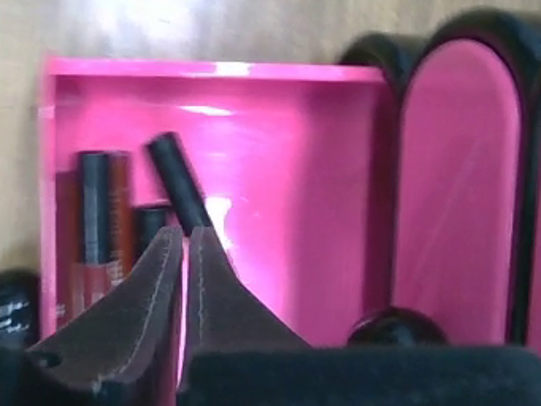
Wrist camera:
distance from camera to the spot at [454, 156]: 17.5 cm
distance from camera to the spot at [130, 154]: 23.0 cm
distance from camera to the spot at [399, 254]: 20.3 cm
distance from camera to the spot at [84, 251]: 21.0 cm
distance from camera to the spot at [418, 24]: 27.3 cm
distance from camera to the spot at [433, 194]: 18.5 cm
